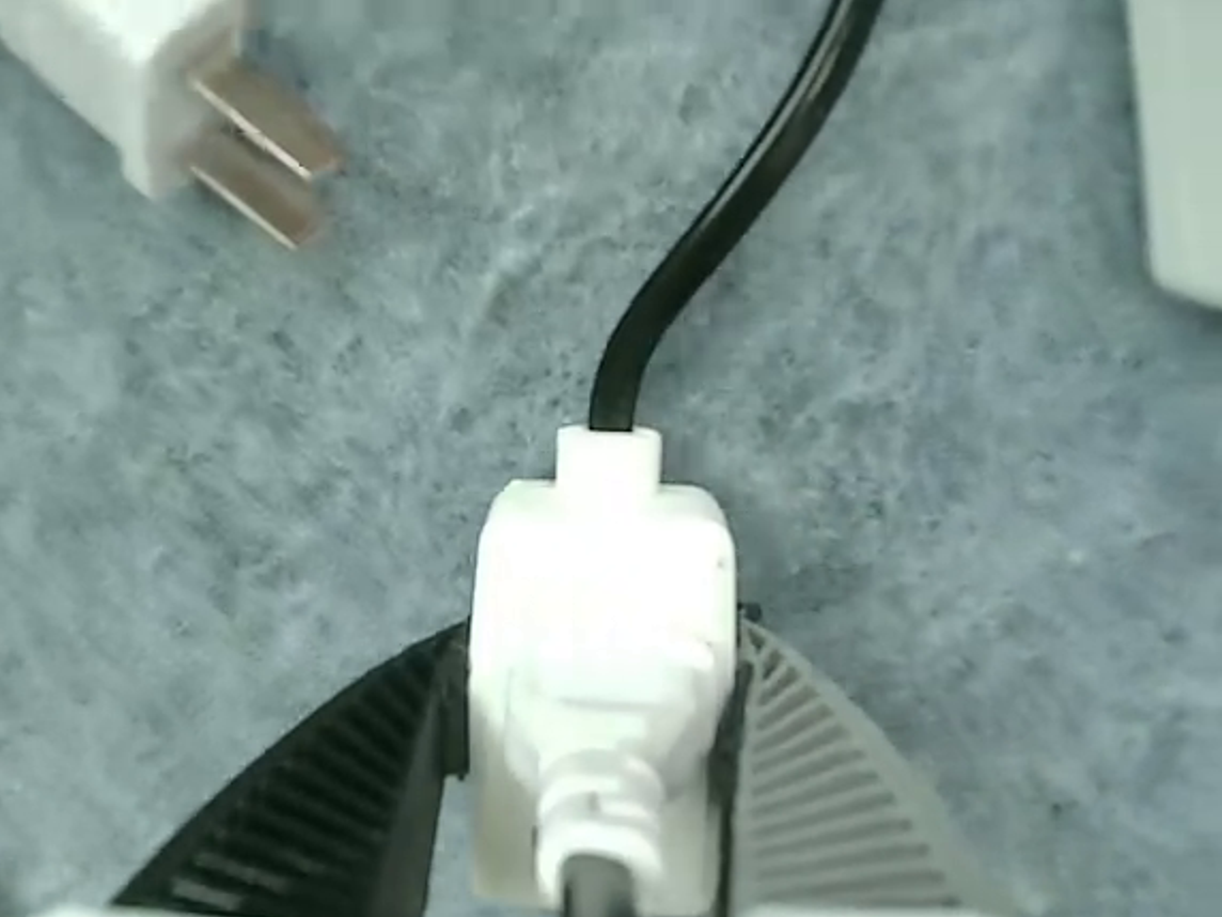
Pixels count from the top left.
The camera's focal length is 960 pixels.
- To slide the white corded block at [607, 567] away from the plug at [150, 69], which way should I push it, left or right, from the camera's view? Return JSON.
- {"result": "right"}
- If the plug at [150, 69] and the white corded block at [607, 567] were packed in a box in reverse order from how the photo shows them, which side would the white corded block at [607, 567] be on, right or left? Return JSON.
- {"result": "left"}
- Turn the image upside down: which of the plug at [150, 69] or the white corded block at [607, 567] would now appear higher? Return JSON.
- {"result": "the white corded block"}
